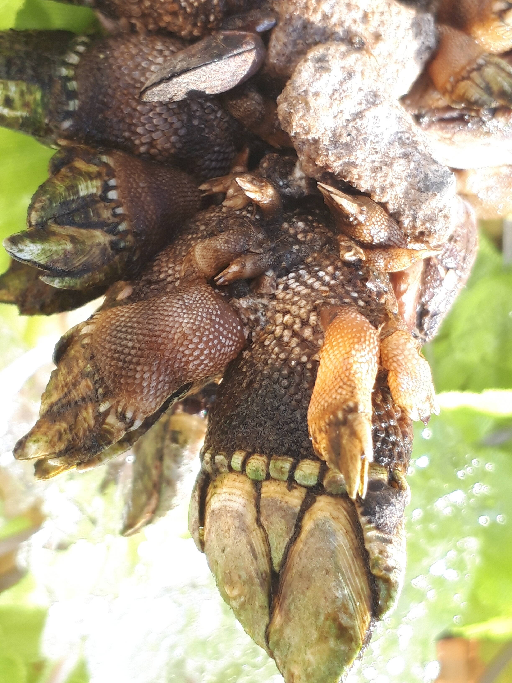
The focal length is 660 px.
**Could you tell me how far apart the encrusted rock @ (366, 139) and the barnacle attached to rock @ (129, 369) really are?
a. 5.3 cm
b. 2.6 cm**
a

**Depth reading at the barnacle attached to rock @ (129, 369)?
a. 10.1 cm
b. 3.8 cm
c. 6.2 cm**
a

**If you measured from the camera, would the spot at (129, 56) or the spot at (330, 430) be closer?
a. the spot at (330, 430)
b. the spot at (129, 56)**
a

